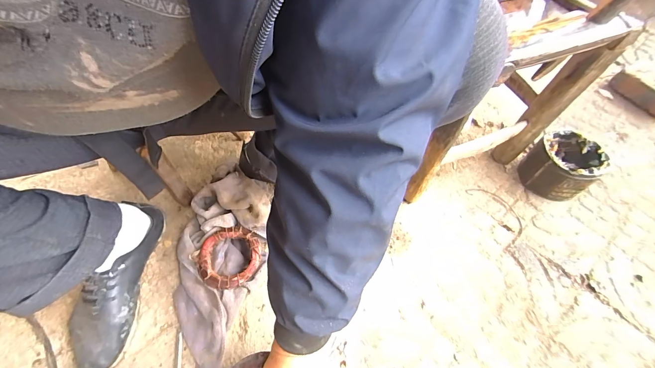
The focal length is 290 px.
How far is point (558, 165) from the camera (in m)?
0.57
